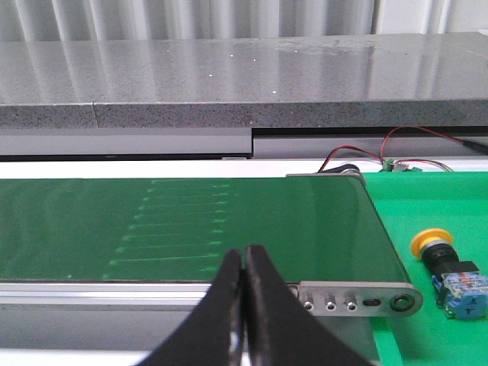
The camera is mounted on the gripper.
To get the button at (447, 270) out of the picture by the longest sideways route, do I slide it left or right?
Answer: Left
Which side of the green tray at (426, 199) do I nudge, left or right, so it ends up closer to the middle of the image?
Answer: Right
